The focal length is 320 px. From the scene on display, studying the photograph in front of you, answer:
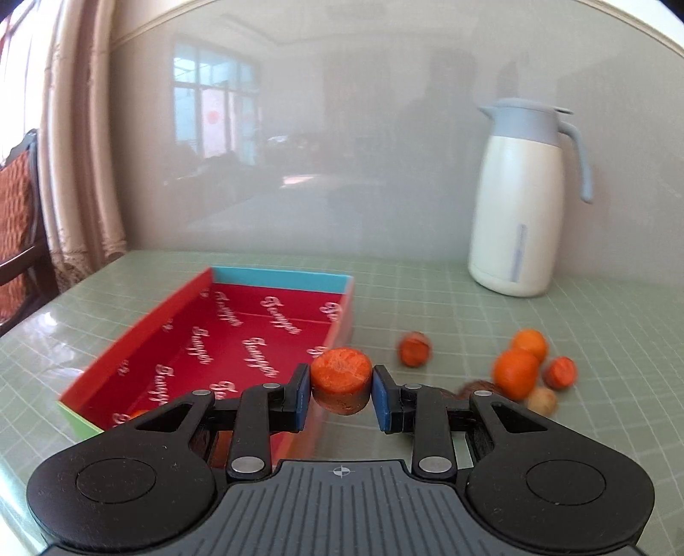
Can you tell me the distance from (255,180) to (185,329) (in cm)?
33.4

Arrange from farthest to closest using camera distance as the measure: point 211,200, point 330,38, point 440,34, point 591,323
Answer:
point 211,200 > point 330,38 > point 440,34 > point 591,323

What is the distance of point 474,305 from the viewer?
1.237 ft

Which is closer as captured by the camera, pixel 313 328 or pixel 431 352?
pixel 431 352

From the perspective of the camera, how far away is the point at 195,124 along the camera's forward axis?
0.506 m

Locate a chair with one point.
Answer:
[17,223]

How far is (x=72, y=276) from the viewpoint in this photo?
1.755ft

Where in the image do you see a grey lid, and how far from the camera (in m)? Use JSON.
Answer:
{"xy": [526, 122], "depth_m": 0.304}

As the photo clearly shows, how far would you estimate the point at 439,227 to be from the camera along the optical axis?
1.650ft

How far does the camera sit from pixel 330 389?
123mm

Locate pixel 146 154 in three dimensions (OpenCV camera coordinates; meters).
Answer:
(-0.421, -0.305, 0.548)

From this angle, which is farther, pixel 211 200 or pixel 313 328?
pixel 211 200

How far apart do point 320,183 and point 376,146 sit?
0.372 feet

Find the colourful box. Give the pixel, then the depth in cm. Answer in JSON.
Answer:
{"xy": [163, 317], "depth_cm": 26.8}

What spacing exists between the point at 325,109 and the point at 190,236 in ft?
1.223

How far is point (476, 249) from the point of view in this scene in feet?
1.372

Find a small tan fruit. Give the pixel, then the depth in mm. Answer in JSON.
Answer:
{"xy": [542, 400], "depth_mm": 199}

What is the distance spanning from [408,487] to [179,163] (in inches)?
26.38

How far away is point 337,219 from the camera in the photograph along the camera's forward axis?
534 millimetres

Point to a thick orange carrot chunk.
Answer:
(341, 380)

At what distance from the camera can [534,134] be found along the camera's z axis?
30.5 centimetres

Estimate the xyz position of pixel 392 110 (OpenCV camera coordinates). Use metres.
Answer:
(0.080, -0.292, 0.438)
